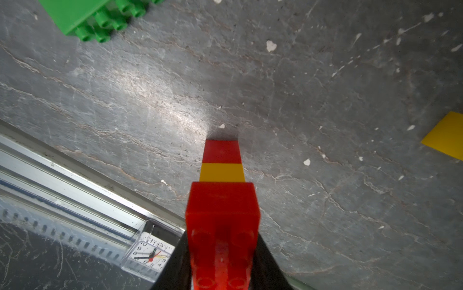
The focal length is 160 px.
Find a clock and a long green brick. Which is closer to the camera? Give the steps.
Clock: at (145, 259), depth: about 20.5 cm
Long green brick: at (87, 19), depth: about 9.3 cm
Compare the depths: 9.3 < 20.5
Closer to the camera: long green brick
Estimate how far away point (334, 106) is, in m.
0.145
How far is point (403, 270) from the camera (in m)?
0.265
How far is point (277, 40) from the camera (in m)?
0.122
